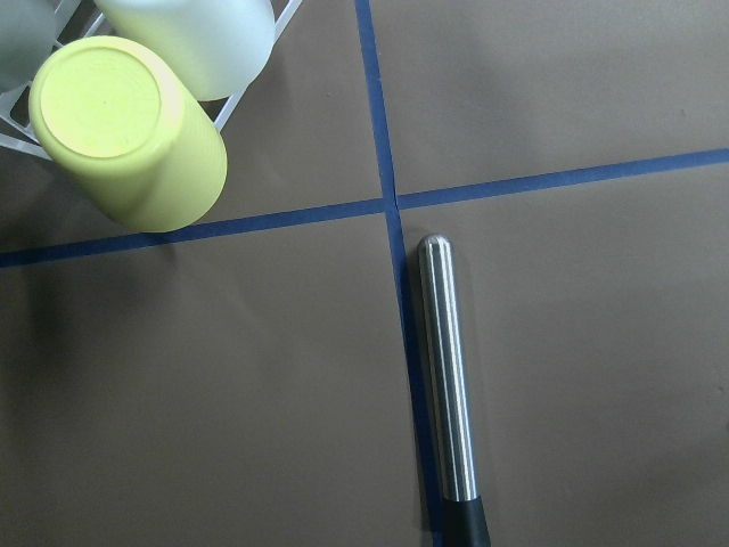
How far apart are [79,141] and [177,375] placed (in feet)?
0.65

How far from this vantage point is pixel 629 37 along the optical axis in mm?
356

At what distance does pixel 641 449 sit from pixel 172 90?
0.36 meters

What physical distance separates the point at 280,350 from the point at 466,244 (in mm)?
145

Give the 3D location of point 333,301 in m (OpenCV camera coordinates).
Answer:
(-0.022, 0.017, 0.359)

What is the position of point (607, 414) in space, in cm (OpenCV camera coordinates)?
(16.5, 9.4, 36.1)

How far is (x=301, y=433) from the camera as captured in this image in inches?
14.19

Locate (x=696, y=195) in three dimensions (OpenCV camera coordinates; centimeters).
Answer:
(22.5, -5.5, 35.8)

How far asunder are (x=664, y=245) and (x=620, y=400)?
11.0 centimetres

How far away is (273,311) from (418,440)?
132mm

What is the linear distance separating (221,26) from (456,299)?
209 mm

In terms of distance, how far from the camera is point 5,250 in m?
0.36

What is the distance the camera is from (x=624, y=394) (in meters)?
0.36

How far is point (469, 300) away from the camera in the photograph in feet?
1.18

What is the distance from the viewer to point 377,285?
35.9 centimetres

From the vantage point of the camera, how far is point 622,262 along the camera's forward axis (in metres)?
0.36

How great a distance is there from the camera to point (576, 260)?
35.9 cm

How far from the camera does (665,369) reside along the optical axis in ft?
1.18
